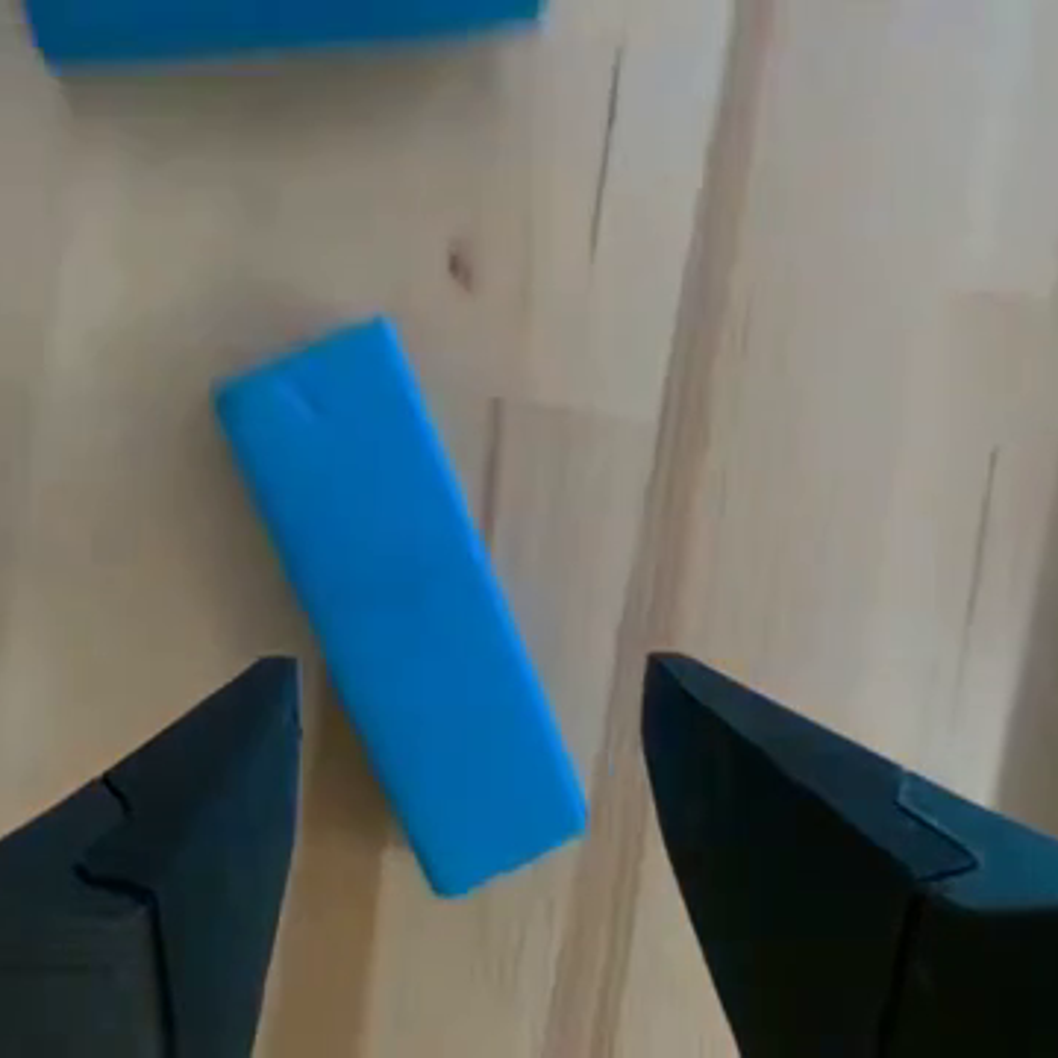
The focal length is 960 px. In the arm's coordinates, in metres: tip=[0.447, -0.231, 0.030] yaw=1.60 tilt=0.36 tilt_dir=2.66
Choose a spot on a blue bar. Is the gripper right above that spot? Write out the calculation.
Blue bar: at (398, 601)
Spot straight below the gripper: (448, 663)
Gap right in the picture ~ -0.007 m
Gap up in the picture ~ 0.008 m
Picture right, in the arm's axes = (cos(yaw), sin(yaw)) = (cos(1.60), sin(1.60)) = (-0.029, 1.000)
Picture up, in the arm's axes = (-sin(yaw), cos(yaw)) = (-1.000, -0.029)
Move = gap right * picture right + gap up * picture up = -0.007 * (-0.029, 1.000) + 0.008 * (-1.000, -0.029) = (-0.008, -0.007) m
Target = tip + move = (0.447, -0.231) + (-0.008, -0.007) = (0.439, -0.238) m
Distance to move = sqrt((-0.008)**2 + (-0.007)**2) = 0.011 m
Lined up (within 0.02 m)? 0.011 < 0.02, so yes
